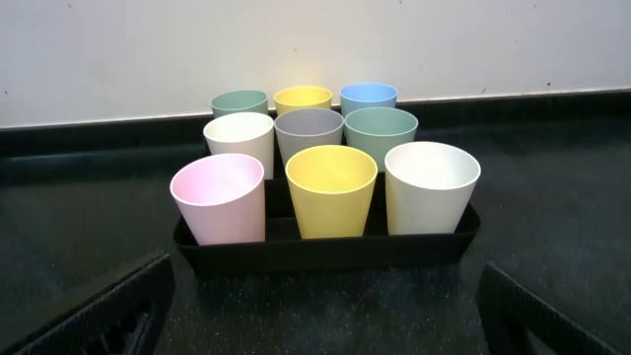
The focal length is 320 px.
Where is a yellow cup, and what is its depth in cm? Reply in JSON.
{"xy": [331, 171], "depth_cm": 29.9}
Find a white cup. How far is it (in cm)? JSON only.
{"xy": [432, 171], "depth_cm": 29.4}
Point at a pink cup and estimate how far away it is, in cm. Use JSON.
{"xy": [218, 187], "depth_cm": 29.5}
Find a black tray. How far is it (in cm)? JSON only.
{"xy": [373, 250], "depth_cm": 27.0}
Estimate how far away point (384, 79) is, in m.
0.47
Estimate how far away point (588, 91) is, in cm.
49.6
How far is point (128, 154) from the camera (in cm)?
50.9
